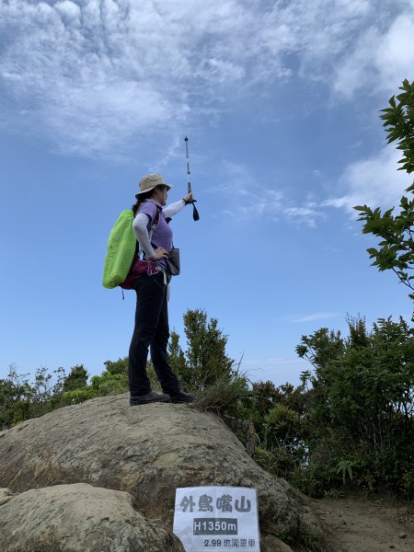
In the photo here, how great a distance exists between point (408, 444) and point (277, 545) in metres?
3.14

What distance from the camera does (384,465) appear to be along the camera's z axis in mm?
6121

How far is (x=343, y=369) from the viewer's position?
6.70 m

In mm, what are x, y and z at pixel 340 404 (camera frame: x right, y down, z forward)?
(1780, 1707, 6691)

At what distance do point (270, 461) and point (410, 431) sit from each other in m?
1.78

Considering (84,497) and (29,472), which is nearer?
(84,497)

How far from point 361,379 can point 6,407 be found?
9276mm

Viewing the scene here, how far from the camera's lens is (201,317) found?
9.83 m

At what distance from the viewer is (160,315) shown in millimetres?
5426

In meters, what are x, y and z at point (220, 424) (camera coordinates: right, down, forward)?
(0.14, 1.59, 5.39)

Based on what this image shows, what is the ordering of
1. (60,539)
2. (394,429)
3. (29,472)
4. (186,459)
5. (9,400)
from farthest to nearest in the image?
(9,400) > (394,429) > (29,472) > (186,459) > (60,539)

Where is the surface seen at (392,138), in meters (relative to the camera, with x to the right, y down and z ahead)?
(1.87, -1.39, 5.07)

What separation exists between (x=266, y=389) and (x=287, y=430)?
1.77 meters

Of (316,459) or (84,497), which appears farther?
(316,459)

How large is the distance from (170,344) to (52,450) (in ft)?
16.2

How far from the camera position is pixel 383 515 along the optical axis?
5574 mm

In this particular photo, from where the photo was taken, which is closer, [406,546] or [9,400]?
[406,546]

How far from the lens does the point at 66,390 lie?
13.8m

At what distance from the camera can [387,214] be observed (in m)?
5.02

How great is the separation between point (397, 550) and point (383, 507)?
1.25m

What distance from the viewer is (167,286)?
5.50 metres

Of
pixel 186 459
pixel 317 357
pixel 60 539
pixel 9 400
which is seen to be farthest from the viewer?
pixel 9 400

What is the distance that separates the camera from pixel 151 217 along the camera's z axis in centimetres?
515
